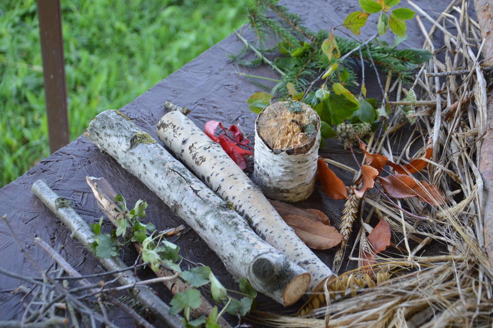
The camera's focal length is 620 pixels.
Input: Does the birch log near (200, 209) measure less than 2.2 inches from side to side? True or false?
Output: True.
